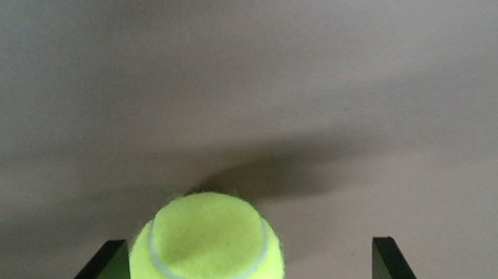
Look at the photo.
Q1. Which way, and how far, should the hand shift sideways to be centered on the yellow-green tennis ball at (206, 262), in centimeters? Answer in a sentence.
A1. Seen from the wrist camera, the yellow-green tennis ball at (206, 262) is offset from the fingertips by 1.7 cm left.

